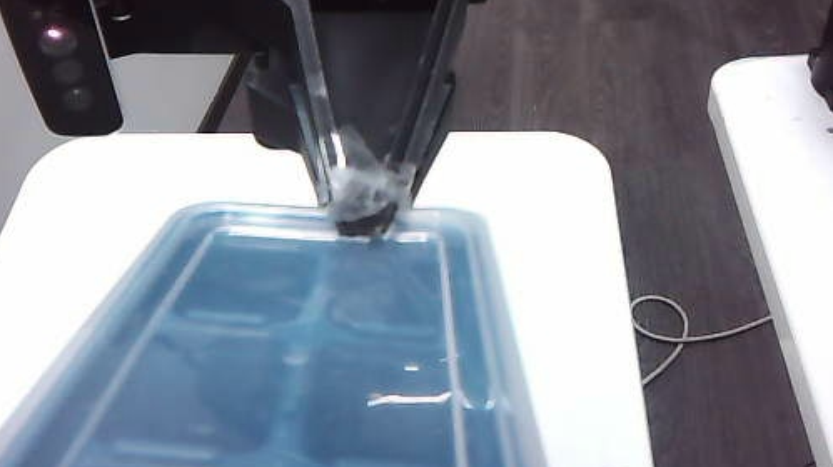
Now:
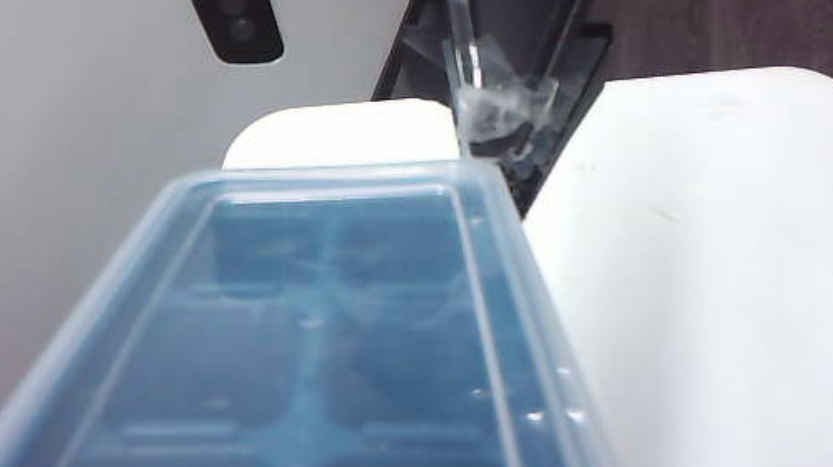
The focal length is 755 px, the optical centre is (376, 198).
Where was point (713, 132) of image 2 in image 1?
[494, 183]
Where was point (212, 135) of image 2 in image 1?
[17, 163]
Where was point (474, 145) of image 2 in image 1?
moved
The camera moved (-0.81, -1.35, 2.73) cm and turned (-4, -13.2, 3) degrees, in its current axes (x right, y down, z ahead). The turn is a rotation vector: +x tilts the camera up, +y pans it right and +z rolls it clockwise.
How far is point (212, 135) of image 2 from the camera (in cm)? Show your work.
In image 1: (17, 163)
Lens distortion: small
Corrected for the turn = (17, 163) rotated by (4, 13.2, -3) degrees = (209, 128)
Shift in y = 128 − 135 = -7 px, too small to triangulate
Depth by eye ≈ 114.3 cm
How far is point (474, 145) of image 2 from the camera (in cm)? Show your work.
In image 1: it moved, so can't triangulate
Depth by eye ≈ 17.0 cm
